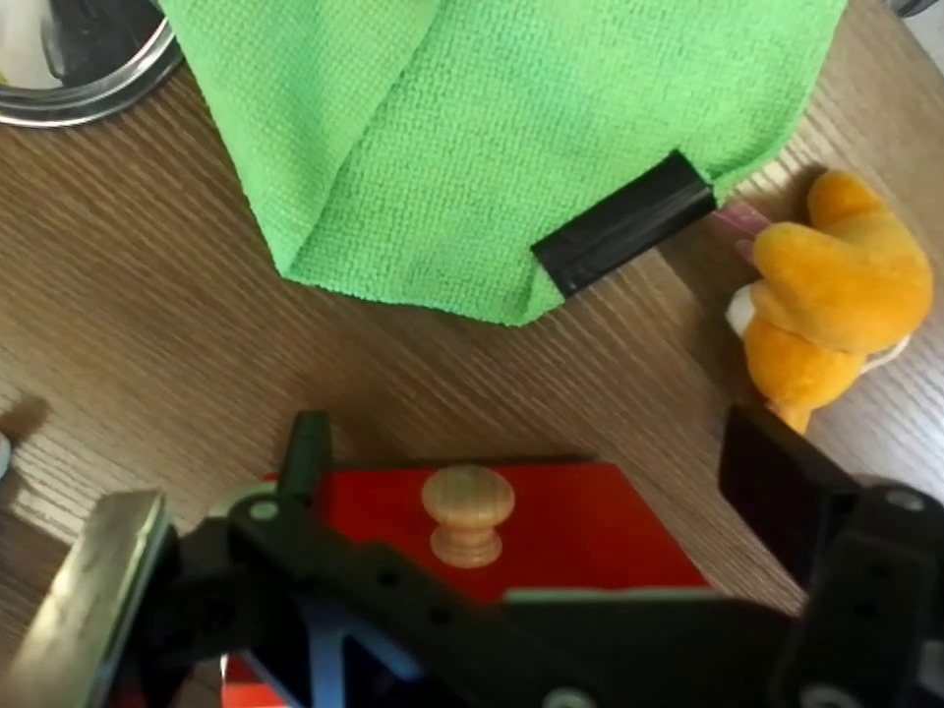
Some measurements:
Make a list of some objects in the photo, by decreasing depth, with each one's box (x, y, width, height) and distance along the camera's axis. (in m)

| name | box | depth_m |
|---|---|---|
| green cloth | [161, 0, 684, 324] | 0.202 |
| red box | [222, 463, 484, 245] | 0.200 |
| orange plush toy | [727, 171, 206, 262] | 0.181 |

